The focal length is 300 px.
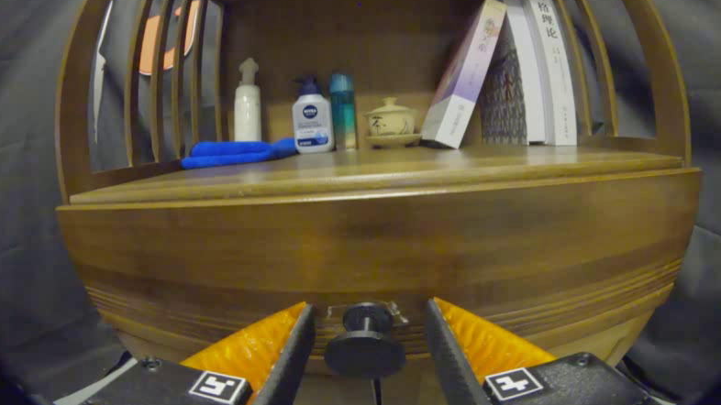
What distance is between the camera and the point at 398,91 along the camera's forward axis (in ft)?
1.513

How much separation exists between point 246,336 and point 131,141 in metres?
0.298

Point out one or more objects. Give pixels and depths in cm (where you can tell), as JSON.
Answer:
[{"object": "countertop", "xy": [380, 170]}, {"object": "folded blue cloth", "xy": [233, 152], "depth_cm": 35.8}, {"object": "slim white pump bottle", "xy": [248, 102], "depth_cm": 43.5}, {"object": "teal cylindrical bottle", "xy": [343, 111], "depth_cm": 45.1}, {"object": "dark wooden cabinet", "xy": [380, 239], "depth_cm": 14.2}]

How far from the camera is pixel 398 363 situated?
0.360 ft

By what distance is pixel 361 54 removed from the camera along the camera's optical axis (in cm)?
44.9

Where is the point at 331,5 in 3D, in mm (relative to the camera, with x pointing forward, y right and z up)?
(423, -57, 415)

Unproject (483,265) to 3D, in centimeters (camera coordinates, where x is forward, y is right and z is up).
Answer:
(14.2, 6.4, -3.9)

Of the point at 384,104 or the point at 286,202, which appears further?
the point at 384,104

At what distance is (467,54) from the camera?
11.36 inches

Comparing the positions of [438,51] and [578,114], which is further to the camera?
[438,51]

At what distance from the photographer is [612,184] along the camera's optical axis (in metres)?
0.129

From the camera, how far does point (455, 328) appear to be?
0.112 metres

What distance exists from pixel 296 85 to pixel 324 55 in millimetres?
79

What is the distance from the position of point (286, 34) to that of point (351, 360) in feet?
1.828

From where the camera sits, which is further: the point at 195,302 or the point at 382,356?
the point at 195,302

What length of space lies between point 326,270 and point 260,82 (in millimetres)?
458

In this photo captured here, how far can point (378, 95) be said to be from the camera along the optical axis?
466 mm

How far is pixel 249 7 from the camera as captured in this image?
1.387ft
